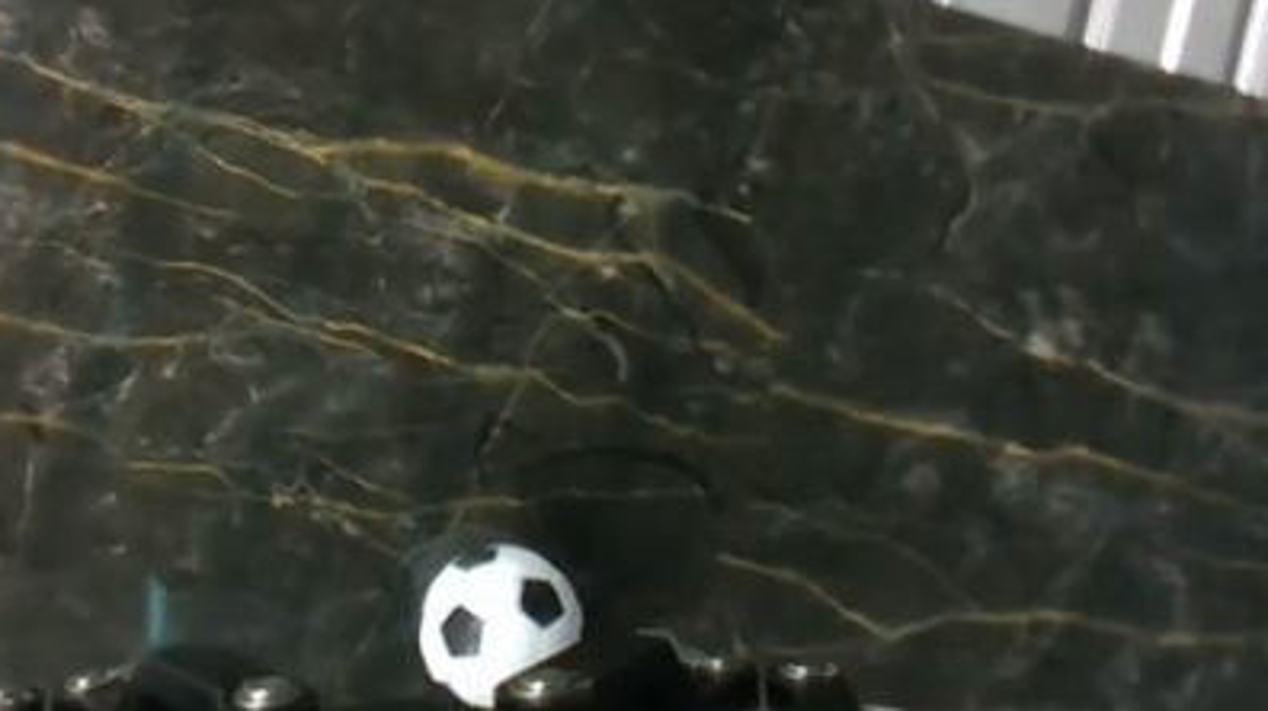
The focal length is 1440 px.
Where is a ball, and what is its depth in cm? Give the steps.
Pixel: (504, 616)
Endpoints: (426, 666), (555, 571)
Span in pixels = sqrt((555 - 426)^2 + (666 - 571)^2) = 160 px
True span ≈ 3.4 cm
Distance = focal length * true span / span in pixels = 1440 * 3.4 / 160 = 30.6 cm
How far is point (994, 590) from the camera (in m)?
0.339
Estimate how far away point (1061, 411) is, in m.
0.343
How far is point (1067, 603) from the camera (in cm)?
34.1
